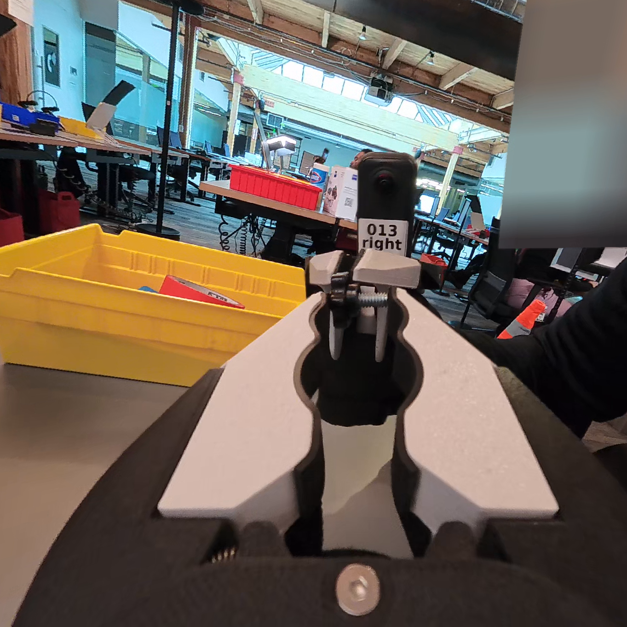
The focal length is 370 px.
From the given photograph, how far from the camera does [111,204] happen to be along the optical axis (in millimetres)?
4098

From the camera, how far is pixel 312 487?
0.07 m

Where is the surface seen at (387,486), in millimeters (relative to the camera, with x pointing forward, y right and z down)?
(315, 67, 156)

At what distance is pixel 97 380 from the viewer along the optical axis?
388 mm

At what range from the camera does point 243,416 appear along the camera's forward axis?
0.08 meters

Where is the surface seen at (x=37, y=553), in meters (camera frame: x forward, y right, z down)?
(0.226, -0.154, 0.138)

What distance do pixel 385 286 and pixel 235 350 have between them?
0.801ft

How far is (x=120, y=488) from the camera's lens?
0.227 ft

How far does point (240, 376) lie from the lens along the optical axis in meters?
0.09

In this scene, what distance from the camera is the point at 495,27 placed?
140.17 inches

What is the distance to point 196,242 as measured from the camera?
4011 mm

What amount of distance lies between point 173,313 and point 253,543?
12.88 inches

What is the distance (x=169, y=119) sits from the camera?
3.47 metres

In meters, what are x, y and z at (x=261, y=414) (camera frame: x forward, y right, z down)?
(0.081, -0.011, 0.022)
